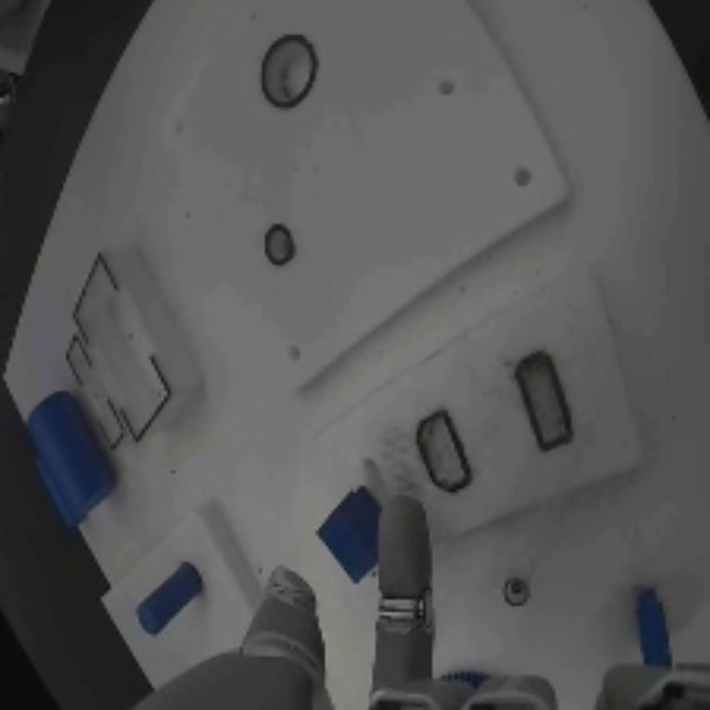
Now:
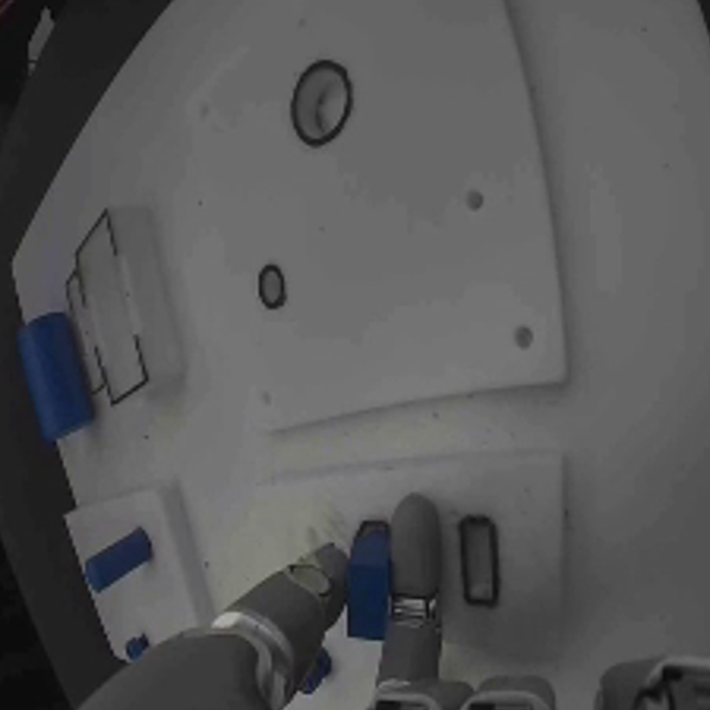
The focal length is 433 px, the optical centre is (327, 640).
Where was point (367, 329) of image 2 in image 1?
[380, 235]
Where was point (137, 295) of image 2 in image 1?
[144, 318]
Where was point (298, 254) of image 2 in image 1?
[298, 203]
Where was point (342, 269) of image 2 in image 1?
[343, 196]
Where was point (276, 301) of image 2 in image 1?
[285, 256]
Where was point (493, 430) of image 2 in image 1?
[519, 277]
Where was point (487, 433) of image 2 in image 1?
[514, 283]
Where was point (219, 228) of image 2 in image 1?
[214, 223]
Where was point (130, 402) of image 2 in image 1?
[153, 436]
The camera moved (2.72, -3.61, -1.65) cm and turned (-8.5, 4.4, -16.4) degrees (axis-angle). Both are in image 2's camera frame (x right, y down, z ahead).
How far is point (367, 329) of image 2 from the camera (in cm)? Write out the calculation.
In image 1: (380, 235)
Lens distortion: too large to triangulate
Depth by eye ≈ 11.6 cm
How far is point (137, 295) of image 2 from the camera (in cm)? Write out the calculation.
In image 1: (144, 318)
Lens distortion: too large to triangulate
Depth by eye ≈ 14.8 cm
